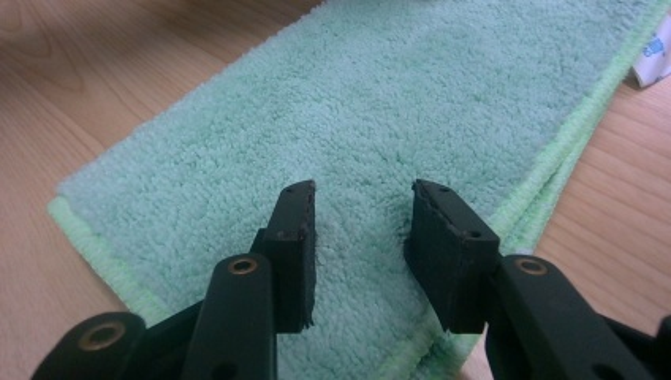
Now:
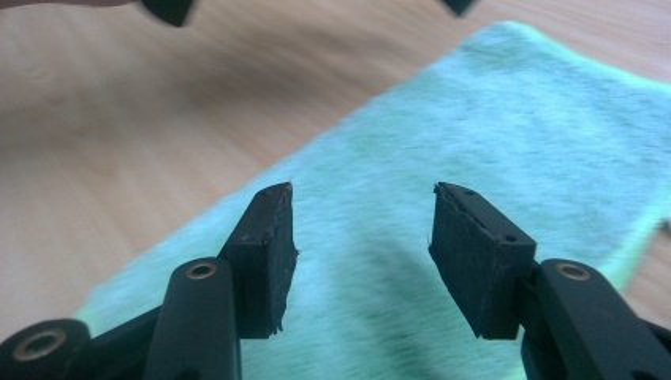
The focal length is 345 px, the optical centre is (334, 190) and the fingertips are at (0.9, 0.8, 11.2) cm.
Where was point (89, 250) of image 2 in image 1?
[65, 159]
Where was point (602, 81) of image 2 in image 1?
out of view
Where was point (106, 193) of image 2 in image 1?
[77, 108]
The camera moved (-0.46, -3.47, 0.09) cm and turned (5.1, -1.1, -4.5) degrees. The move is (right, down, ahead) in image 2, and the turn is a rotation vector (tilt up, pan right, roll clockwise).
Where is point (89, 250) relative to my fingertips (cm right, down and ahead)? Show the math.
Same point in image 1: (65, 159)
Lens distortion: small
Without the rotation = (65, 159) rotated by (-5.1, 1.1, 4.5) degrees = (79, 170)
Shift in y = 170 - 250 = -80 px
Pixels from centre = 170 - 190 = -20 px
Depth = (focal length × move down - pixels from centre × move ahead) / shift = (345 × (-3.47) - (-20) × 0.09) / (-80) = (-1197.15 - (-1.8)) / (-80) = -1195.35 / (-80) = 14.9 cm
Right of the camera = (x - centre x) × depth / focal length = (89 - 334) × 14.9 / 345 = -10.6 cm
Down from the camera = (y - centre y) × depth / focal length = (250 - 190) × 14.9 / 345 = 2.6 cm
From the fingertips = (right, down, depth) - fingertips = (-10.6, 2.6, 14.9) - (0.9, 0.8, 11.2) = (-11.5, 1.8, 3.7) cm
Between the fingers? no
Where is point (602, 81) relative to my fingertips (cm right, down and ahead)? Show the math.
Same point in image 1: out of view, so can't triangulate
Estimated depth ≈ 17.2 cm
Right of the camera ≈ 13.5 cm
Down from the camera ≈ -5.5 cm
From the fingertips = (right, down, depth) - fingertips = (13.5, -5.5, 17.2) - (0.9, 0.8, 11.2) = (12.6, -6.3, 6.0) cm
Between the fingers? no
